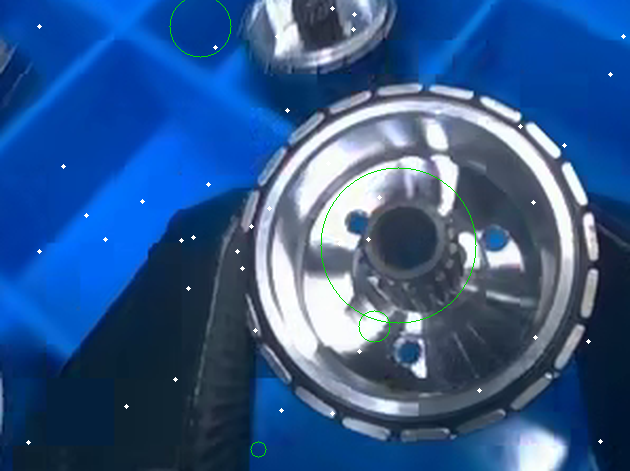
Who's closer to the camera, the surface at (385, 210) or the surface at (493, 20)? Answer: surface at (385, 210)
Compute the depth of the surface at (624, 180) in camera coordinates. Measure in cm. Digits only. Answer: 16.2
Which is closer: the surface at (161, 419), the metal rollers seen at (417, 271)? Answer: surface at (161, 419)
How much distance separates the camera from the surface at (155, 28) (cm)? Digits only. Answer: 16.8
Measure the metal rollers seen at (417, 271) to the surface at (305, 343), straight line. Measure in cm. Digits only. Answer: 1.5
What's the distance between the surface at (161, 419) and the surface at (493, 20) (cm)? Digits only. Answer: 11.4
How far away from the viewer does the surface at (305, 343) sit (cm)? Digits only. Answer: 9.4
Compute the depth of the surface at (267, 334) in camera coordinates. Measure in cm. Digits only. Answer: 9.4
